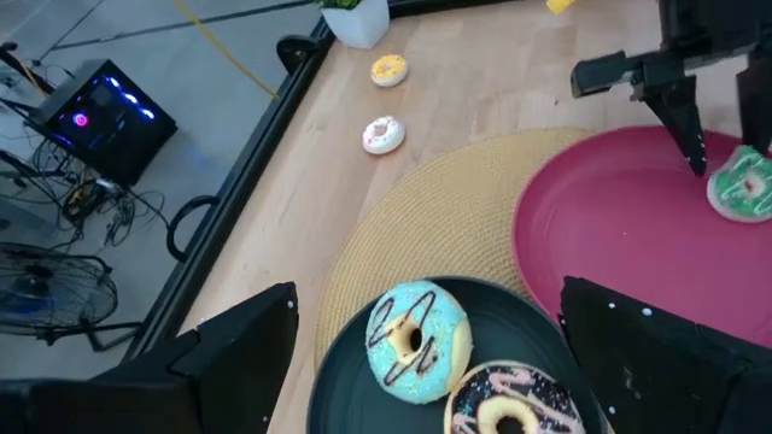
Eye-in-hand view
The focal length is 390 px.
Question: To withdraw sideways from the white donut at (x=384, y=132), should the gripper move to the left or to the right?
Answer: Right.

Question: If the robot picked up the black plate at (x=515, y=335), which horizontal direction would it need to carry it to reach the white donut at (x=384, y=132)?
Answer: Left.

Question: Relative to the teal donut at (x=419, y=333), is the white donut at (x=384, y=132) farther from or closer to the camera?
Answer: Farther.

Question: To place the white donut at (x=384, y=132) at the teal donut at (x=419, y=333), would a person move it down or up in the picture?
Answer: Down.

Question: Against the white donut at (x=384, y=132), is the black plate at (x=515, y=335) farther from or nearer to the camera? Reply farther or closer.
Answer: Closer.

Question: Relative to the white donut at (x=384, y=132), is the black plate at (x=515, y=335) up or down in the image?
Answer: Down.

